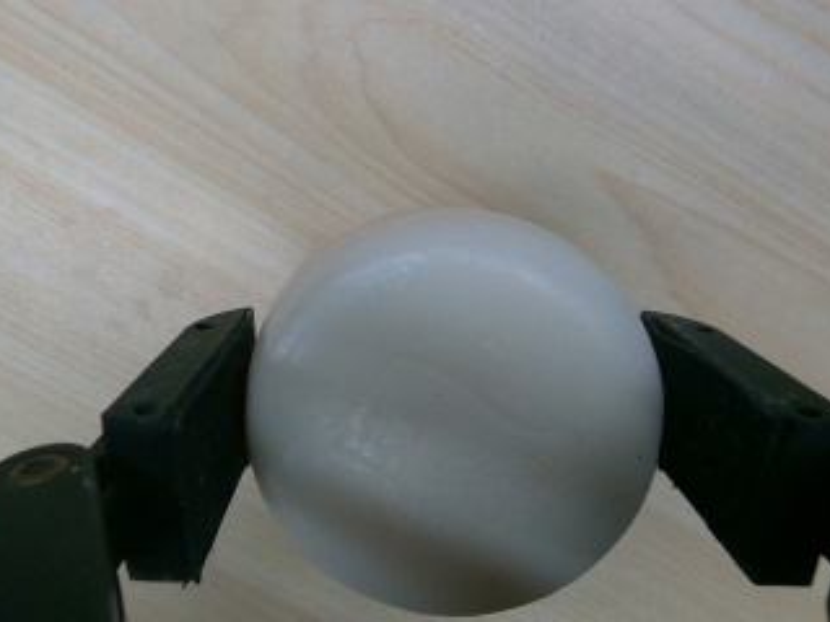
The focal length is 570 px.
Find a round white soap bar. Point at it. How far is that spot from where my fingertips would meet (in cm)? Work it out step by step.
Where the fingertips would meet: pixel (440, 343), depth ≈ 11.2 cm
Round white soap bar: pixel (455, 405), depth ≈ 7.8 cm
Ahead = object depth - fingertip depth = 7.8 - 11.2 = -3.4 cm
Right of the fingertips ≈ -0.1 cm
Down from the fingertips ≈ 0.7 cm
Distance = √(ahead² + right² + down²) = √((-3.4)² + (-0.1)² + 0.7²) = 3.5 cm
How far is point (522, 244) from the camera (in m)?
0.080
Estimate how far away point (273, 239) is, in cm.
14.7
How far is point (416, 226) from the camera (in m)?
0.080
